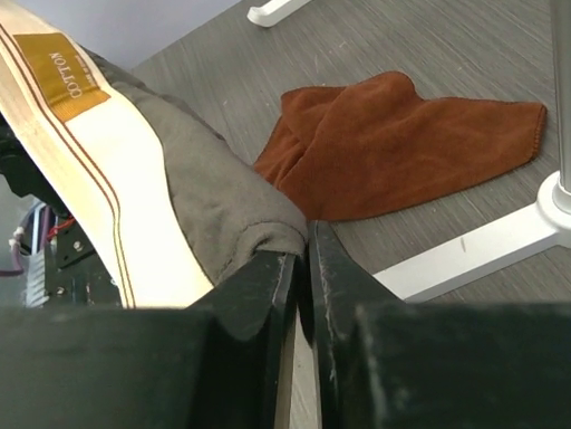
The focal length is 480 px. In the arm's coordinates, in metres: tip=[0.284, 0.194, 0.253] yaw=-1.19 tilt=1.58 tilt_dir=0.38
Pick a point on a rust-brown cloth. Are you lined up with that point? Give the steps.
Rust-brown cloth: at (374, 149)
Where the gripper would land if lowered vertically: (430, 417)
Gap right in the picture ≈ -0.009 m
Gap up in the picture ≈ 0.208 m
Picture right, in the arm's axes = (cos(yaw), sin(yaw)) = (cos(-1.19), sin(-1.19)) = (0.372, -0.928)
Picture up, in the arm's axes = (-sin(yaw), cos(yaw)) = (0.928, 0.372)
Move = gap right * picture right + gap up * picture up = -0.009 * (0.372, -0.928) + 0.208 * (0.928, 0.372) = (0.190, 0.086) m
Goal = tip + move = (0.284, 0.194) + (0.190, 0.086) = (0.474, 0.280) m
Length of the move = sqrt(0.190^2 + 0.086^2) = 0.209 m
Lined up (within 0.02 m)? 0.209 >= 0.02, so no
